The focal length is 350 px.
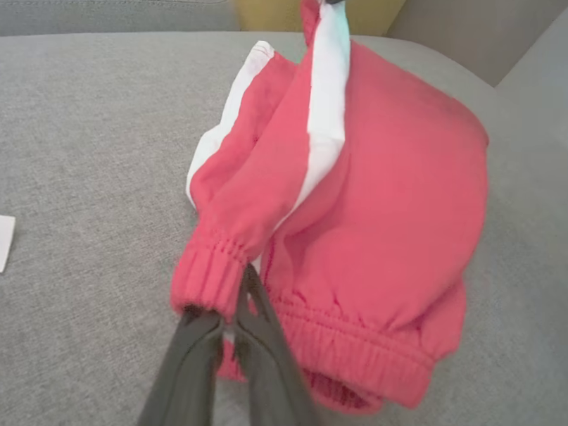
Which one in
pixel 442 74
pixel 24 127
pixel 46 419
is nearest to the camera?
pixel 46 419

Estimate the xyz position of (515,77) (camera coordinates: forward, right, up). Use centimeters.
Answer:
(86.2, 51.1, 29.9)

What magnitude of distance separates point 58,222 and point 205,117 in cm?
12.4

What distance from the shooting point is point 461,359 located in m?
0.194

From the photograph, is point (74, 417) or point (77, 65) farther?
point (77, 65)

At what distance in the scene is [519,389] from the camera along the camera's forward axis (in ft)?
0.672

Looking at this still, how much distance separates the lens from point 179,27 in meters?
0.495

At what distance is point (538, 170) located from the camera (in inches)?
16.25

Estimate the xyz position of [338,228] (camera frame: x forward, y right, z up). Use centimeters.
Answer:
(15.3, 2.3, -0.7)

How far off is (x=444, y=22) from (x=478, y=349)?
0.690 meters

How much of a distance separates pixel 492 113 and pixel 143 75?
1.426 feet

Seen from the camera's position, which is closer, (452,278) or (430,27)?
(452,278)

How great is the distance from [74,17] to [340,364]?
1.572 ft

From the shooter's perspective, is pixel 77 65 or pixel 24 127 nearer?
pixel 24 127

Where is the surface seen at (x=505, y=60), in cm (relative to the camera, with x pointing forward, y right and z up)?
(77.2, 43.7, 30.3)

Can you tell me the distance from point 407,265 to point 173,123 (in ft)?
0.524

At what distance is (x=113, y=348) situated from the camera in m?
0.119

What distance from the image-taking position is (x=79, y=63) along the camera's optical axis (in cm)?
22.9

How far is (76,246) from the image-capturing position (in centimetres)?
13.8

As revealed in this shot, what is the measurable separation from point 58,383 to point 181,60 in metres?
0.253

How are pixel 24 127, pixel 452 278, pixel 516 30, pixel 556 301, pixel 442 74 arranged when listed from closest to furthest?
1. pixel 452 278
2. pixel 24 127
3. pixel 556 301
4. pixel 442 74
5. pixel 516 30

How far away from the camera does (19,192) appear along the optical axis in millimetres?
143

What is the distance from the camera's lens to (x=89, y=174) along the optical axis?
0.165m
